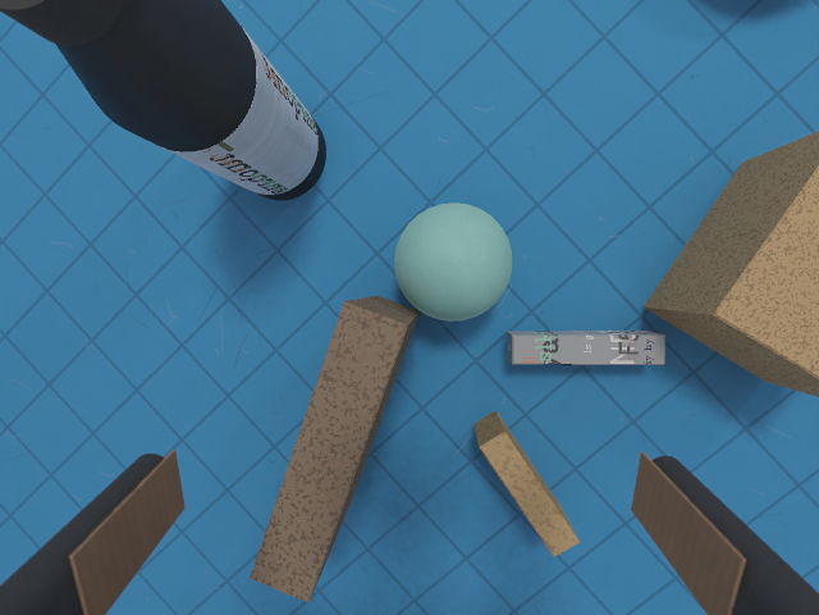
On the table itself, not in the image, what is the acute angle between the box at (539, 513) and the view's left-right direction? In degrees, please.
56 degrees
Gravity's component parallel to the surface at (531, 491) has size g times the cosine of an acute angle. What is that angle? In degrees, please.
90 degrees
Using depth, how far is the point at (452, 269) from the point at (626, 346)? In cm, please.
10.2 centimeters
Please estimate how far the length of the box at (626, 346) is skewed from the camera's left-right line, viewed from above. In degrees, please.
1 degree
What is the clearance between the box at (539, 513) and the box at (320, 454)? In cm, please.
5.0 centimeters
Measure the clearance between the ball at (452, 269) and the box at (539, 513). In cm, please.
5.7 centimeters
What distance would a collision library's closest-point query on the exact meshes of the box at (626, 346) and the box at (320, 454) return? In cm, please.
4.9 centimeters
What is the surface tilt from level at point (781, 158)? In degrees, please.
90 degrees
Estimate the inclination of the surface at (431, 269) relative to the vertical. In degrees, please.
68 degrees
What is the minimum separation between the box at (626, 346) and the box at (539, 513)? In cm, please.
3.0 centimeters
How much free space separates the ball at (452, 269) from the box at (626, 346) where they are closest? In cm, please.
2.0 centimeters
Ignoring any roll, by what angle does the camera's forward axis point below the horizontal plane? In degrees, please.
84 degrees
